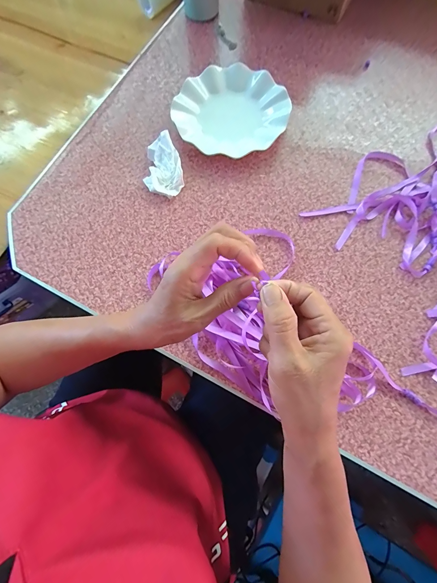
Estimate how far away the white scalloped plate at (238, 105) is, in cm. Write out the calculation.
Opposite edges: (169, 110), (291, 110)
Actual size ≈ 20.3 cm
Apparent size = 291 − 169 = 122 px
Focal length ≈ 280 px
Distance from the camera = focal length × actual size ÷ apparent size = 280 × 20.3 ÷ 122 = 46.6 cm
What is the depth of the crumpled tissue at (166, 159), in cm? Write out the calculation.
Opposite edges: (163, 131), (171, 197)
Actual size ≈ 10.5 cm
Apparent size = √((171 − 163)² + (197 − 131)²) = 66 px
Distance from the camera = focal length × actual size ÷ apparent size = 280 × 10.5 ÷ 66 = 44.5 cm
